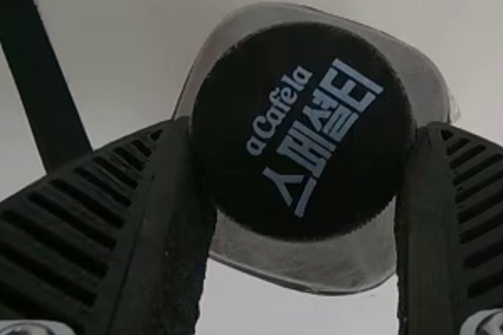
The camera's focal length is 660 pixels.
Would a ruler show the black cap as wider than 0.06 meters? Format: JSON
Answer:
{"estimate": false}
